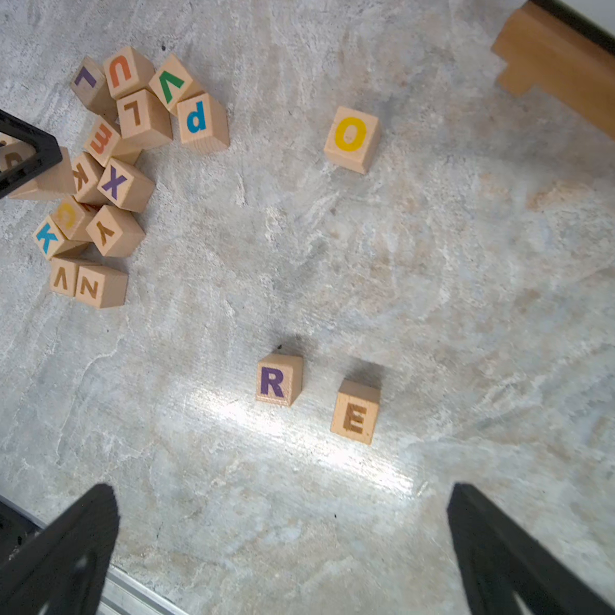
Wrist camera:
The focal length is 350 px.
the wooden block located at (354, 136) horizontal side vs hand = Right
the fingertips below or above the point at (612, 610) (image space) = Above
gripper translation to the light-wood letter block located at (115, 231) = 15 cm left, 1 cm up and 23 cm forward
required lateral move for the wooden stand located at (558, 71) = Right
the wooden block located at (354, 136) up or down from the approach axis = Up
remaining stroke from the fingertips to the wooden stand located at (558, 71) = 15 cm
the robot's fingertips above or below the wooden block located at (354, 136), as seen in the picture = Below
